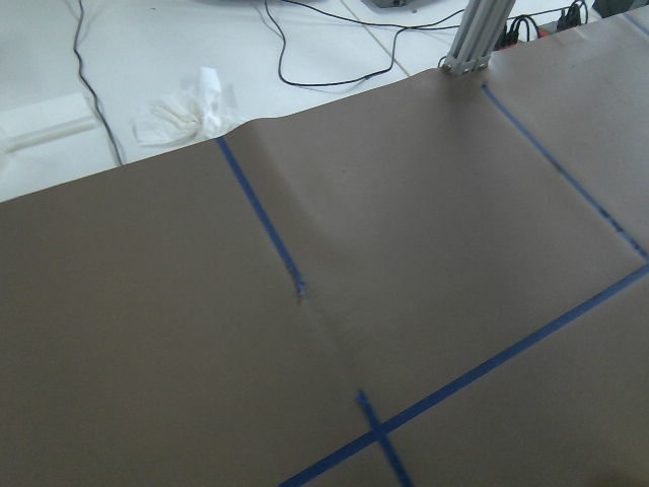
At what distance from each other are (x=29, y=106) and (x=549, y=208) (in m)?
0.769

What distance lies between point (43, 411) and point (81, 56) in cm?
62.7

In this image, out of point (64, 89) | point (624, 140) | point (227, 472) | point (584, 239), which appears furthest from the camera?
point (64, 89)

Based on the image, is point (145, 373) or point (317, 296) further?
point (317, 296)

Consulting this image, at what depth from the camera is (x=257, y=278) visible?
50.2 centimetres

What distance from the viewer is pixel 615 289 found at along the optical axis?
1.802ft

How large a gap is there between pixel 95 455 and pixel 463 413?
0.332 m

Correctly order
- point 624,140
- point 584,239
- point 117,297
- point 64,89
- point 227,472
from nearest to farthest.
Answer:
point 227,472 < point 117,297 < point 584,239 < point 624,140 < point 64,89

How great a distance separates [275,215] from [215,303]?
5.02 inches

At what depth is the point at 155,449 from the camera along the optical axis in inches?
15.91

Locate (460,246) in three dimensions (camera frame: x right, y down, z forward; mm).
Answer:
(160, 0, 556)

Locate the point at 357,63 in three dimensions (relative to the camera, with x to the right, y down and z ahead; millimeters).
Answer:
(60, -337, 870)

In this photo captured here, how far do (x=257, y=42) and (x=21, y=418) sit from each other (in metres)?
0.713

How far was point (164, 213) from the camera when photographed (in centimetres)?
53.1

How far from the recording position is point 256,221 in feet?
1.773

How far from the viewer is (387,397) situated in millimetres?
452

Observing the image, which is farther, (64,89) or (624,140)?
(64,89)

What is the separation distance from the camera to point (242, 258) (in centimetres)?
51.3

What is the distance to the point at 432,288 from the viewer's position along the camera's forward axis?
0.521 meters

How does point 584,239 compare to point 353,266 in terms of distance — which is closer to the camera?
point 353,266

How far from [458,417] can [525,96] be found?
502 mm

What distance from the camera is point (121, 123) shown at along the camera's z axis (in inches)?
28.64

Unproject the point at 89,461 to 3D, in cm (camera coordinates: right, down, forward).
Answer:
(-19.7, 18.0, 39.4)
